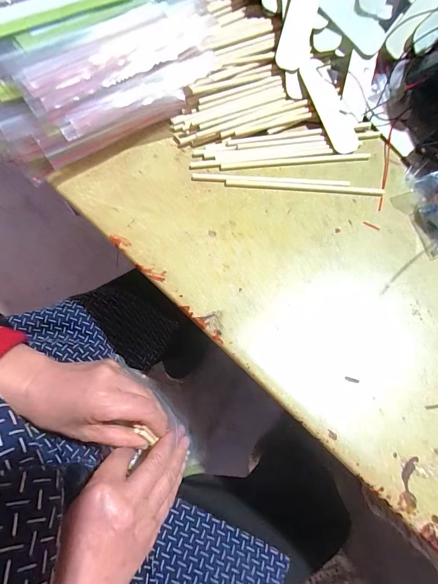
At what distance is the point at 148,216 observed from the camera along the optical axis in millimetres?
283

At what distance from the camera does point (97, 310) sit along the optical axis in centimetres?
44.6

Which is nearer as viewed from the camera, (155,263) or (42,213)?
(155,263)

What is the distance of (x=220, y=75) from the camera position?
307 millimetres

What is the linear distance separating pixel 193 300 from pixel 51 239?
1.133m

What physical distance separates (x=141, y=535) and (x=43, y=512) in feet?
0.382

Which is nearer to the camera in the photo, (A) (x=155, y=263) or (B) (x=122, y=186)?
(A) (x=155, y=263)

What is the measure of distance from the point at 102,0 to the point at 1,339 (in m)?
0.307

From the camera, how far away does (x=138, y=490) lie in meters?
0.246

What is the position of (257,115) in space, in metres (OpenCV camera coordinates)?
(0.040, -0.182, 0.315)

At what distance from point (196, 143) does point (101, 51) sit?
0.105 m

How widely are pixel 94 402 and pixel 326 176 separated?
0.300 m

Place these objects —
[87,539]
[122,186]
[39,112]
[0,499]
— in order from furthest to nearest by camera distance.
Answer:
1. [122,186]
2. [39,112]
3. [87,539]
4. [0,499]

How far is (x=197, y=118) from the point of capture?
0.310 meters

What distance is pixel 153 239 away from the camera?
0.273 metres

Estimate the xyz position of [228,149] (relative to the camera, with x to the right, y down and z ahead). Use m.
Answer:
(0.010, -0.143, 0.306)

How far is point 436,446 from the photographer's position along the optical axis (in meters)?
0.219

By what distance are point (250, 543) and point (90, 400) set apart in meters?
0.262

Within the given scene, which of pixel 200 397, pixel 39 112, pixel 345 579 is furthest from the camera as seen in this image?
pixel 200 397

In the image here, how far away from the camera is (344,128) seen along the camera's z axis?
1.023ft

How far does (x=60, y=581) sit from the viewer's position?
0.208 meters

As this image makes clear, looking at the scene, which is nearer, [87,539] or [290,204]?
[87,539]

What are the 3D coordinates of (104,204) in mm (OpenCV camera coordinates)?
(-107, -81, 284)
